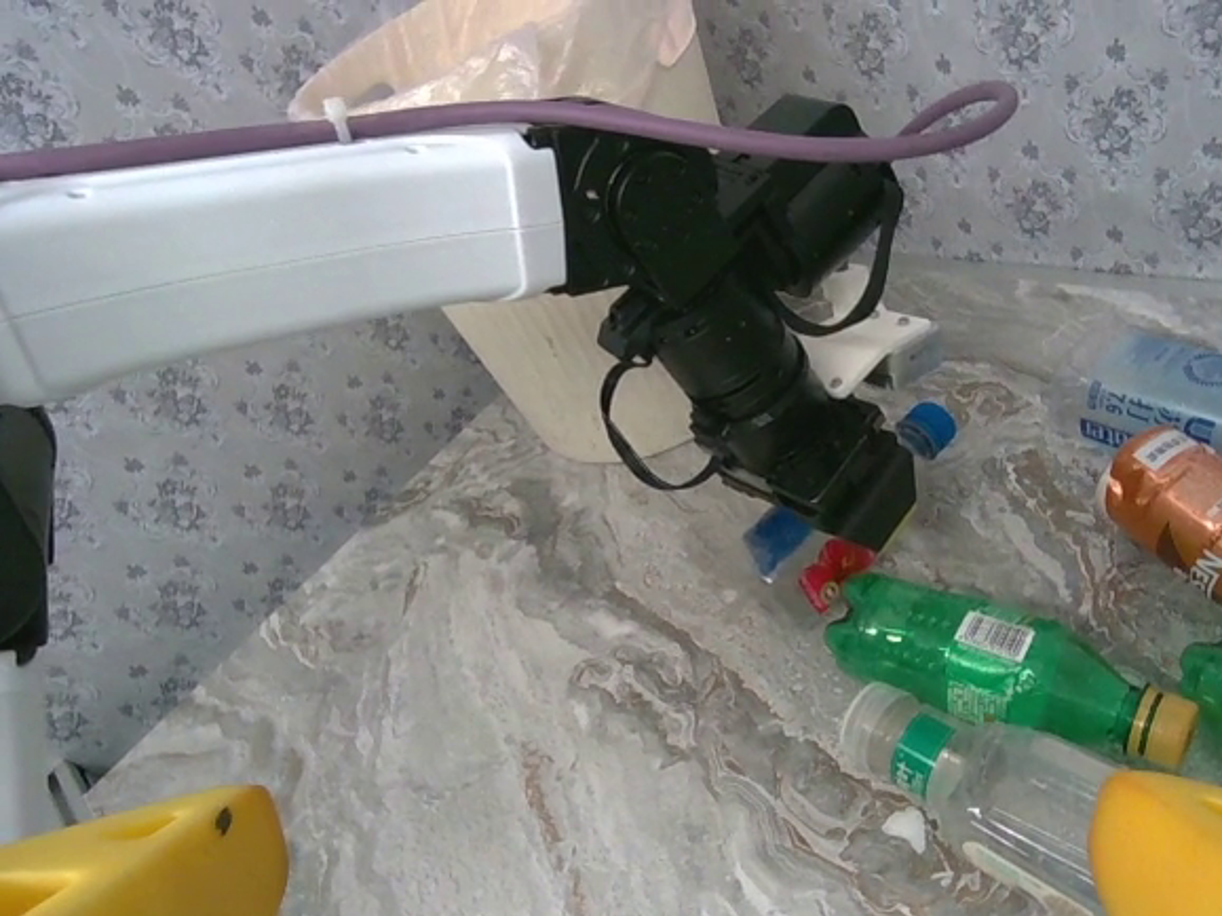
**Question:** What does the green bottle at x=978, y=659 measure across?
**Answer:** 1.9 inches

**Question:** From this vantage point, how far off is the green bottle at x=978, y=659?
**Answer:** 14.4 inches

